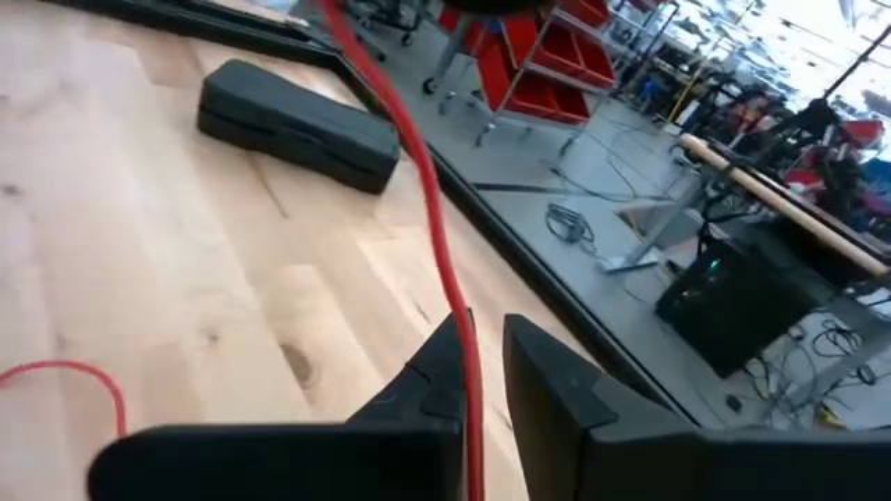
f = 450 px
Along its longest axis, how long is the black case seen at (x=261, y=113)?
Options: 15 cm | 7 cm
15 cm
the depth at the black case seen at (x=261, y=113)?
Options: 34 cm | 73 cm | 8 cm | 16 cm
34 cm
